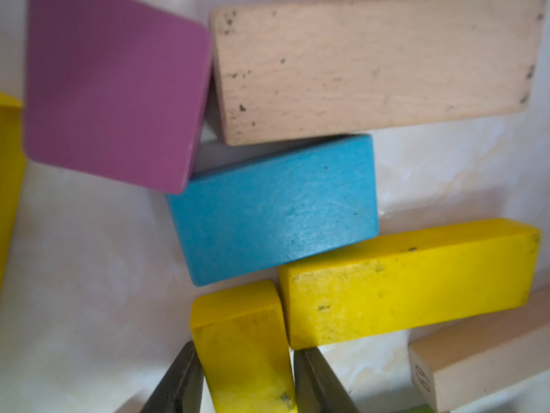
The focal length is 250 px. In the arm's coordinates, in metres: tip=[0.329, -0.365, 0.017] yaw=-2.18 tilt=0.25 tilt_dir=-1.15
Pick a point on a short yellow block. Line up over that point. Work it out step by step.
Short yellow block: at (242, 339)
Going straight down, the gripper lands at: (246, 355)
Error right in the image ~ -0.003 m
Error up in the image ~ 0.016 m
Image right, in the arm's axes = (cos(yaw), sin(yaw)) = (cos(-2.18), sin(-2.18)) = (-0.572, -0.820)
Image up, in the arm's axes = (-sin(yaw), cos(yaw)) = (0.820, -0.572)
Move = error right * image right + error up * image up = -0.003 * (-0.572, -0.820) + 0.016 * (0.820, -0.572) = (0.015, -0.007) m
New position = tip + move = (0.329, -0.365) + (0.015, -0.007) = (0.344, -0.372) m
Distance to move = sqrt(0.015**2 + (-0.007)**2) = 0.017 m
Lined up before the move (within 0.02 m)? 0.017 < 0.02, so yes
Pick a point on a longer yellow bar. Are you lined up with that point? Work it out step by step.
Longer yellow bar: at (408, 278)
Going straight down, the gripper lands at: (246, 355)
Error right in the image ~ 0.055 m
Error up in the image ~ 0.031 m
Image right, in the arm's axes = (cos(yaw), sin(yaw)) = (cos(-2.18), sin(-2.18)) = (-0.572, -0.820)
Image up, in the arm's axes = (-sin(yaw), cos(yaw)) = (0.820, -0.572)
Move = error right * image right + error up * image up = 0.055 * (-0.572, -0.820) + 0.031 * (0.820, -0.572) = (-0.006, -0.063) m
New position = tip + move = (0.329, -0.365) + (-0.006, -0.063) = (0.323, -0.428) m
Distance to move = sqrt((-0.006)**2 + (-0.063)**2) = 0.063 m
Lined up (within 0.02 m)? 0.063 >= 0.02, so no
